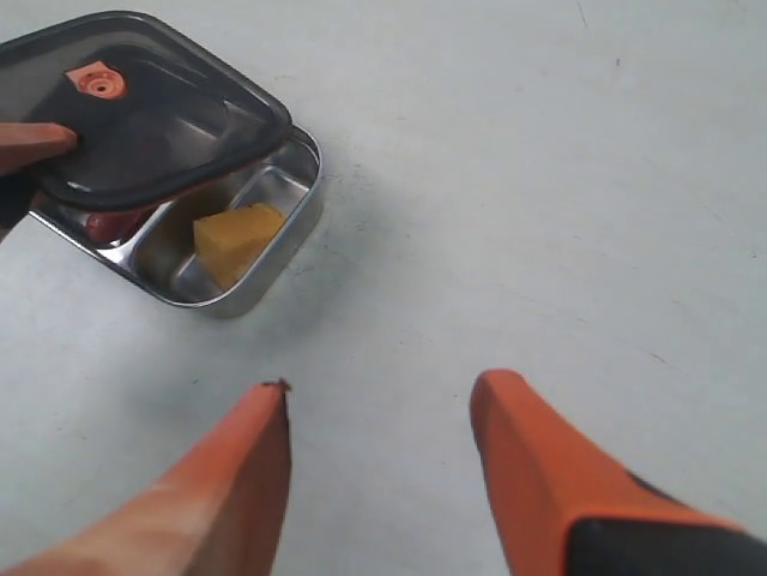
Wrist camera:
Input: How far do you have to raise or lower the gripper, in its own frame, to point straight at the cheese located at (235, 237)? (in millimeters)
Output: The gripper should go 51 mm down.
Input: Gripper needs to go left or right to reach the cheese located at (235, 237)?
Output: Left!
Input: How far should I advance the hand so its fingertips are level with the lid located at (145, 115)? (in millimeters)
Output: Roughly 208 mm.
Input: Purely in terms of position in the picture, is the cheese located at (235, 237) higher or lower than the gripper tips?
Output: In the picture, the cheese located at (235, 237) appears higher than the gripper tips.
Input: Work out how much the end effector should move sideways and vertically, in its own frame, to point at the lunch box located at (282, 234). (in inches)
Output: Move 2.5 in left and 1.6 in down.
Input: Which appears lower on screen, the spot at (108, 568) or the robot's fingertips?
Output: In the frame, the spot at (108, 568) appears lower than the robot's fingertips.
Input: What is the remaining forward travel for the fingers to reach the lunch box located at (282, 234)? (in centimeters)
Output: That'd be 26.3 cm.
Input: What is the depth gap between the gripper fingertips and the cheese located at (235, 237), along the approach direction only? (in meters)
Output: About 0.290 m along the axis.
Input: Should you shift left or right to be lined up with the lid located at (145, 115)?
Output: Left, as far as I can tell.
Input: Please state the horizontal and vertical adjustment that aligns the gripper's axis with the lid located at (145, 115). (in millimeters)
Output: Move 118 mm left and 39 mm up.
